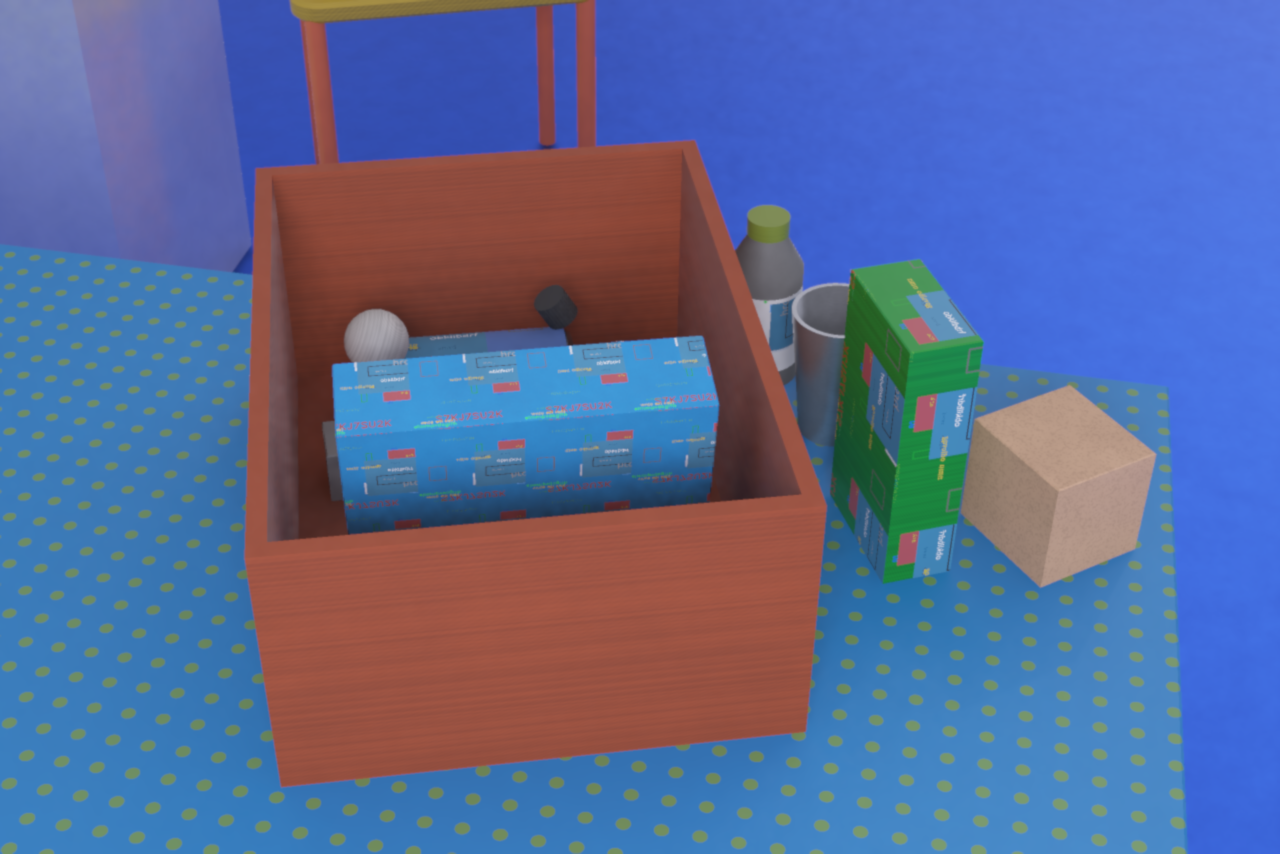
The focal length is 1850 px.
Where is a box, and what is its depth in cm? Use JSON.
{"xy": [524, 433], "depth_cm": 104.4}
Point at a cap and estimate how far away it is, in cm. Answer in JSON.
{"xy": [555, 307], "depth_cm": 126.0}
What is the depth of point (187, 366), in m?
1.355
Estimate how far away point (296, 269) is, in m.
1.285
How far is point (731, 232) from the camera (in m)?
2.942
